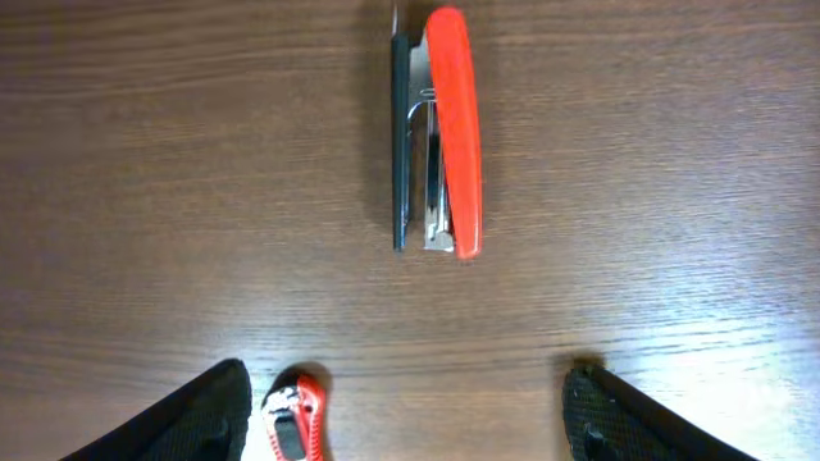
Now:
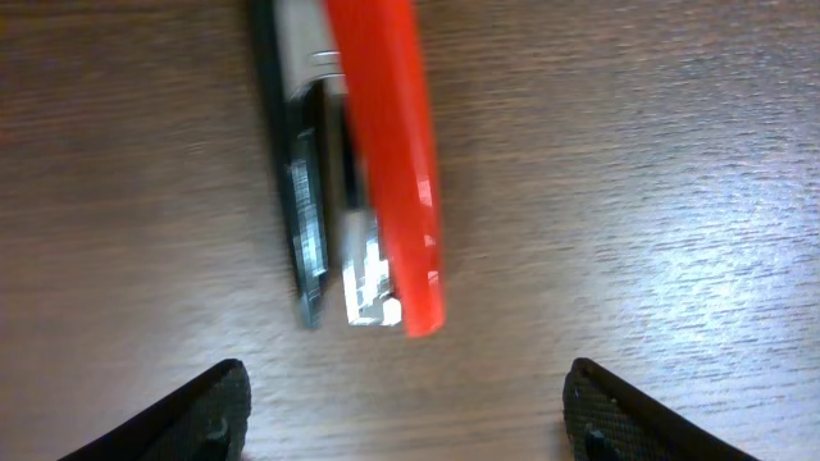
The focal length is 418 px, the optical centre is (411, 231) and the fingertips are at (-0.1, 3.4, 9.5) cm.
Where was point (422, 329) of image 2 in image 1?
[466, 252]
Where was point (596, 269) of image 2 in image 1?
[580, 231]
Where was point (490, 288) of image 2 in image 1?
[508, 241]
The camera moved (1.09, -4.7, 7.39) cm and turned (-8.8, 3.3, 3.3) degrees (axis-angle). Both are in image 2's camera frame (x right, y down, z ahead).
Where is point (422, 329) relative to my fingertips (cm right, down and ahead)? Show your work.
Same point in image 1: (466, 252)
Lens distortion: small
With the camera's turn undone = (466, 252) rotated by (8.8, -3.3, -3.3) degrees = (441, 185)
Parallax in y = 185 - 329 = -144 px
Pixels from centre = 185 - 231 = -46 px
Depth = (focal length * move down - pixels from centre * move ahead) / parallax = (418 * (-4.7) - (-46) * 7.39) / (-144) = (-1964.6 - (-339.94)) / (-144) = -1624.66 / (-144) = 11.3 cm
Right of the camera = (x - centre x) * depth / focal length = (422 - 411) * 11.3 / 418 = 0.3 cm
Down from the camera = (y - centre y) * depth / focal length = (329 - 231) * 11.3 / 418 = 2.6 cm
From the fingertips = (right, down, depth) - fingertips = (0.3, 2.6, 11.3) - (-0.1, 3.4, 9.5) = (0.4, -0.8, 1.8) cm
Between the fingers? no
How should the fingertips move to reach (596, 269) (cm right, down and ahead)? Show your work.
Same point in image 1: (580, 231)
Lens distortion: small
With the camera's turn undone = (580, 231) rotated by (8.8, -3.3, -3.3) degrees = (553, 158)
Parallax in y = 158 - 269 = -111 px
Pixels from centre = 158 - 231 = -73 px
Depth = (focal length * move down - pixels from centre * move ahead) / parallax = (418 * (-4.7) - (-73) * 7.39) / (-111) = (-1964.6 - (-539.47)) / (-111) = -1425.13 / (-111) = 12.8 cm
Right of the camera = (x - centre x) * depth / focal length = (596 - 411) * 12.8 / 418 = 5.7 cm
Down from the camera = (y - centre y) * depth / focal length = (269 - 231) * 12.8 / 418 = 1.2 cm
From the fingertips = (right, down, depth) - fingertips = (5.7, 1.2, 12.8) - (-0.1, 3.4, 9.5) = (5.8, -2.2, 3.3) cm
Between the fingers? no
